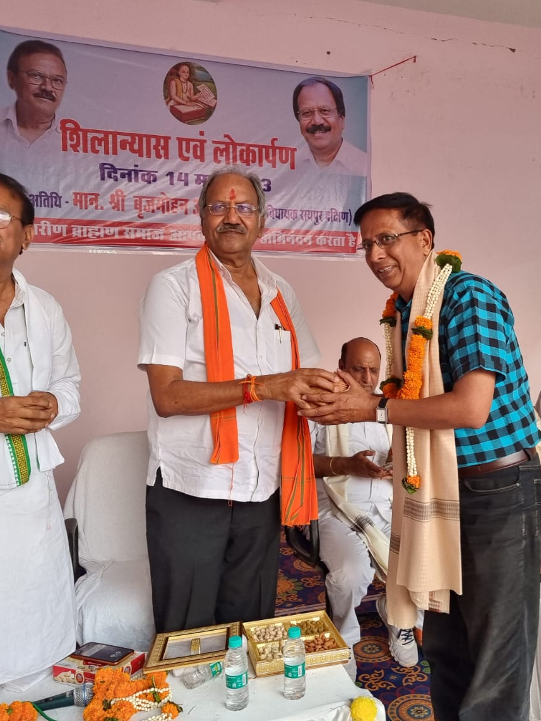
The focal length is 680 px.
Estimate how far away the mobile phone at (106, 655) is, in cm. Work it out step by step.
Opposite edges: (70, 657), (134, 651)
Real span parallel to the image plane ≈ 17.5 cm
Span in pixels = √((134 − 70)² + (657 − 651)²) = 64 px
Distance = focal length × real span ÷ span in pixels = 680 × 17.5 ÷ 64 = 185.9 cm
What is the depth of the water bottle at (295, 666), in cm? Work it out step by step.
Opposite edges: (294, 625), (294, 699)
Real span parallel to the image plane ≈ 18.1 cm
Span in pixels = 699 − 625 = 74 px
Distance = focal length × real span ÷ span in pixels = 680 × 18.1 ÷ 74 = 166.3 cm
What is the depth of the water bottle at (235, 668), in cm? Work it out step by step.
Opposite edges: (234, 635), (237, 710)
Real span parallel to the image plane ≈ 18.0 cm
Span in pixels = √((237 − 234)² + (710 − 635)²) = 75 px
Distance = focal length × real span ÷ span in pixels = 680 × 18.0 ÷ 75 = 163.2 cm
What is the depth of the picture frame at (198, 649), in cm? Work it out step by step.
Opposite edges: (151, 649), (240, 635)
Real span parallel to the image plane ≈ 24.2 cm
Span in pixels = √((240 − 151)² + (649 − 635)²) = 90 px
Distance = focal length × real span ÷ span in pixels = 680 × 24.2 ÷ 90 = 182.8 cm
